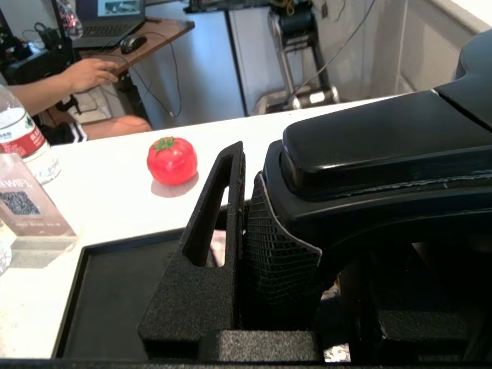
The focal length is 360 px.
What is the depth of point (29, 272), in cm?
47.7
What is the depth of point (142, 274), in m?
0.443
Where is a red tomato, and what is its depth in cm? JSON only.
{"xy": [171, 160], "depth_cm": 52.4}
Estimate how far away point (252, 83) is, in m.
2.088
